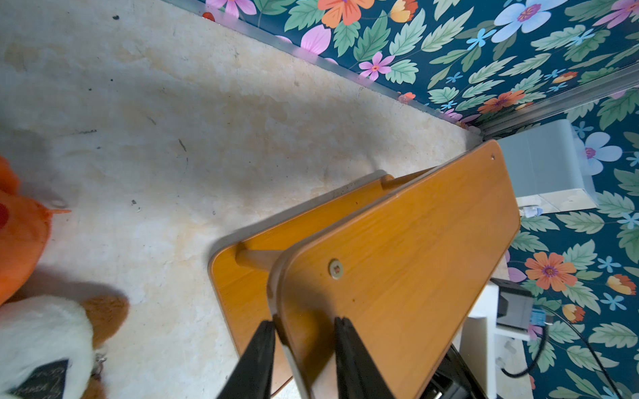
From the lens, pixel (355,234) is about 110 mm away.
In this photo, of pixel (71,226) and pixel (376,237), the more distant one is pixel (71,226).
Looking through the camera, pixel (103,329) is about 144 mm away.
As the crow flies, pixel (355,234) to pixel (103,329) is 180 mm.
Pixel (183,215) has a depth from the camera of 194 mm.
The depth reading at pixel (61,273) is 145 mm.
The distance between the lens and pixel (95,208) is 161 mm.
